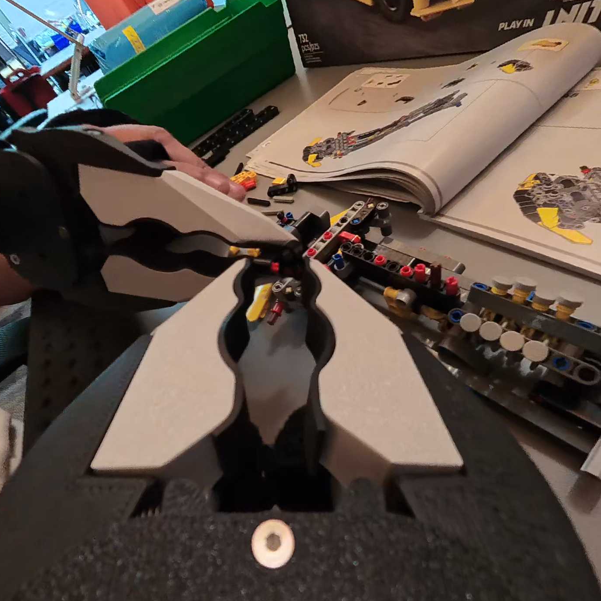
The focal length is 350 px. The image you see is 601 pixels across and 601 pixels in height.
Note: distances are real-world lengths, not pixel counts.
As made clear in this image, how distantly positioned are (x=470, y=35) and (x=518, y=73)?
5.94 inches

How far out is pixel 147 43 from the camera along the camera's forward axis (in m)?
1.021

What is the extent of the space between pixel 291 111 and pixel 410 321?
37.5 centimetres

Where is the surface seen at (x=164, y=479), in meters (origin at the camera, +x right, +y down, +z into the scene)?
(-0.025, 0.032, 0.061)

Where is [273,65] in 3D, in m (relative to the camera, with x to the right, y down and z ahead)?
(-0.043, -0.347, 0.518)

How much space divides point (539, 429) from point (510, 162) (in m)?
0.187

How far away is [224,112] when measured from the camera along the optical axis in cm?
52.3

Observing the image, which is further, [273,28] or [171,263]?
[273,28]

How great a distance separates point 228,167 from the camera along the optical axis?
0.425 meters

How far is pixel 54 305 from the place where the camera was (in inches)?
12.77

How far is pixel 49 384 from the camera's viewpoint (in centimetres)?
25.4

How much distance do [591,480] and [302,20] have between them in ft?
1.888

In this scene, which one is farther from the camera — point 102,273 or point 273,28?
point 273,28

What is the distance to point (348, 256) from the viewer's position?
0.674 feet

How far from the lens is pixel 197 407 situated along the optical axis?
7.3 cm

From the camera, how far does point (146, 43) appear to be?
3.341ft

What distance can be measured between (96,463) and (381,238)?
0.762ft

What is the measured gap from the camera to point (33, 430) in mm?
229

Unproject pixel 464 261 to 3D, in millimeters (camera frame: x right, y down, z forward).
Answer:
(100, -24, 223)

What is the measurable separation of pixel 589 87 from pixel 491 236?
0.164m
